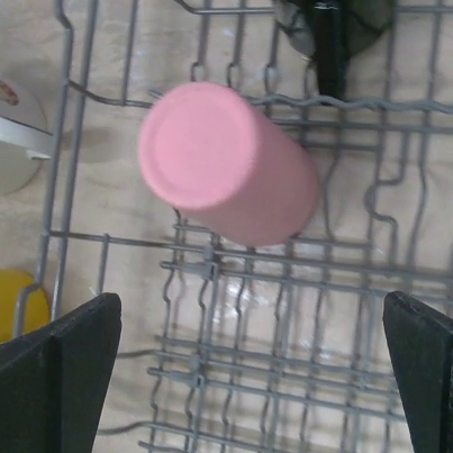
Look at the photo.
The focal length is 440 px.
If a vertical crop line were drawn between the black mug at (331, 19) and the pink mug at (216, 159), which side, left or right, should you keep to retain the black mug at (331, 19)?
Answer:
right
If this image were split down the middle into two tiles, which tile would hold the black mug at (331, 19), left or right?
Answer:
right
